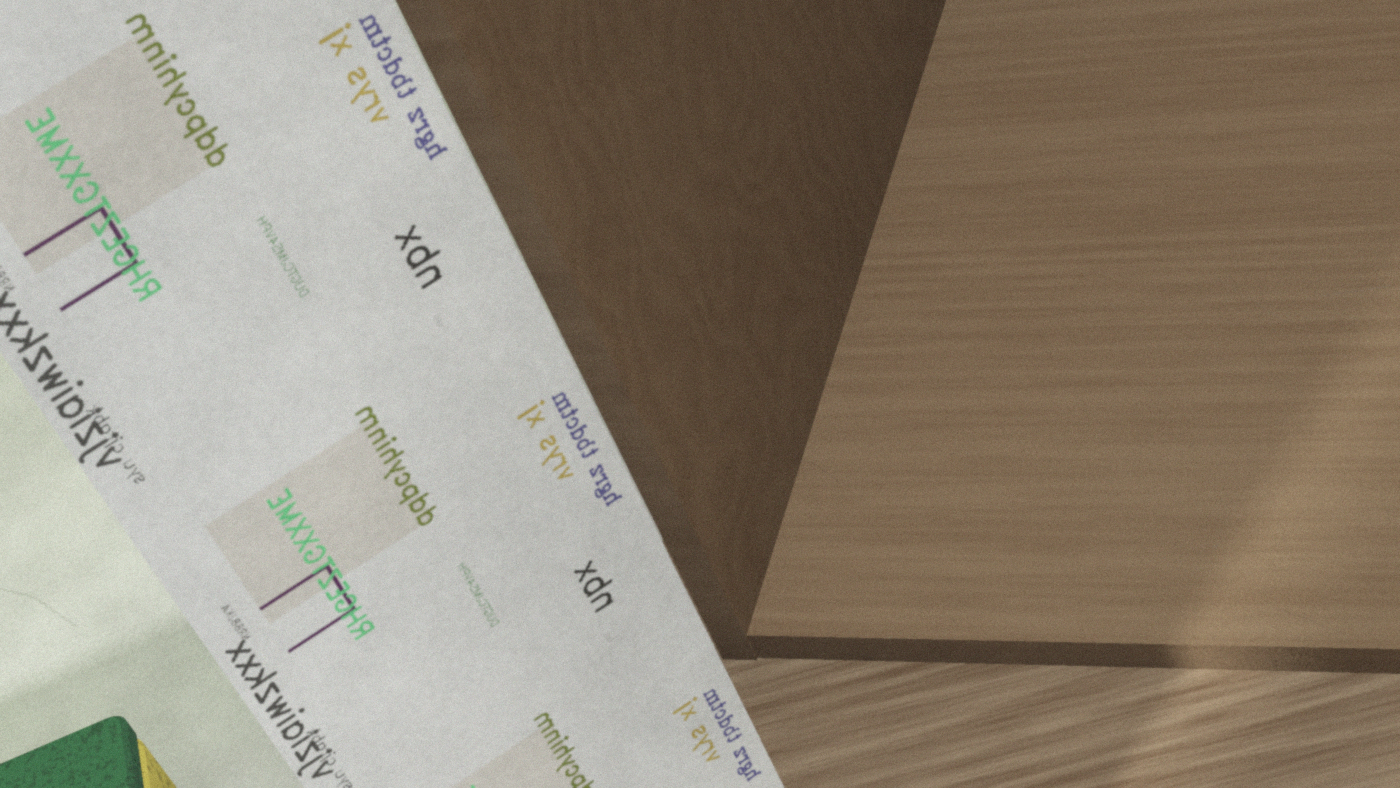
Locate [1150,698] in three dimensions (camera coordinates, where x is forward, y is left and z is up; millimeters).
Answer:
(478, -77, -52)

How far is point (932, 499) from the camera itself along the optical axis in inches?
20.32

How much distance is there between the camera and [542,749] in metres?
0.36

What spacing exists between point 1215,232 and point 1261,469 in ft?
0.21

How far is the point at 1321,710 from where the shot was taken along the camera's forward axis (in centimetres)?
46.6

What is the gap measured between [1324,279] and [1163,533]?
0.214 ft

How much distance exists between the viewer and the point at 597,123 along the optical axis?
1.489 feet

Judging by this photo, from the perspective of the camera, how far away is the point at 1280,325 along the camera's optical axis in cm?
51.9

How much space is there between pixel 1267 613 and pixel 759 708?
9.3cm

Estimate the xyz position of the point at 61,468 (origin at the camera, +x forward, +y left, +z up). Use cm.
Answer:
(61.4, 14.0, -1.6)

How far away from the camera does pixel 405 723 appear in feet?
1.13

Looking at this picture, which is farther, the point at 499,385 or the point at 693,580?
the point at 693,580

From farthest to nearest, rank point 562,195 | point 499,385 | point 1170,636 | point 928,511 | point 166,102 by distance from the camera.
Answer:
point 928,511 → point 1170,636 → point 562,195 → point 499,385 → point 166,102

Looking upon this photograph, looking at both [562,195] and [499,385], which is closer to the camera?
[499,385]

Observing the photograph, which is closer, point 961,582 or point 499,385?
point 499,385

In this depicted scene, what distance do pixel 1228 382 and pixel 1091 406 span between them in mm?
26

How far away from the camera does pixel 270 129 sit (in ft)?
0.95

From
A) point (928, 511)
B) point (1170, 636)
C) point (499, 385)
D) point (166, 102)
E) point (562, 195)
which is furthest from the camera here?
point (928, 511)

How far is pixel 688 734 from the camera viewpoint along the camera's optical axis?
14.54 inches

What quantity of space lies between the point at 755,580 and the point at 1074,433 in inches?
2.56

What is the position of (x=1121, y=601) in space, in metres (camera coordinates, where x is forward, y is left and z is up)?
(0.486, -0.073, -0.036)

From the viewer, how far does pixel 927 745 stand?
486mm
